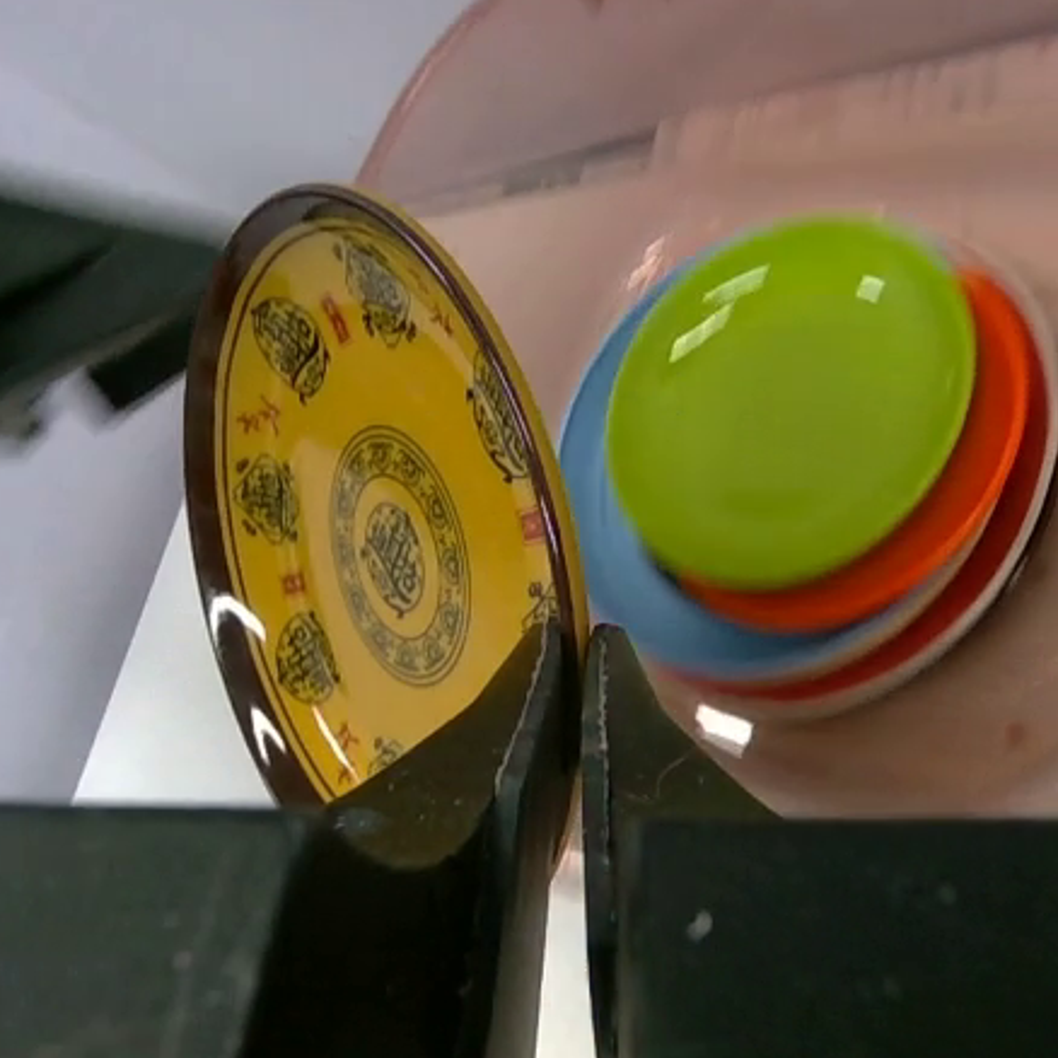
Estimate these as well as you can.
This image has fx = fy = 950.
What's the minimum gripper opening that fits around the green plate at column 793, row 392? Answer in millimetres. 150 mm.
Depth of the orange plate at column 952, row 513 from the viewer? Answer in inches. 12.1 in.
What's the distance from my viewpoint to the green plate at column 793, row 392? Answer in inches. 14.2 in.
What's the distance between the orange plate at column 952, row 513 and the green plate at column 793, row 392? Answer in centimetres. 8.2 cm.
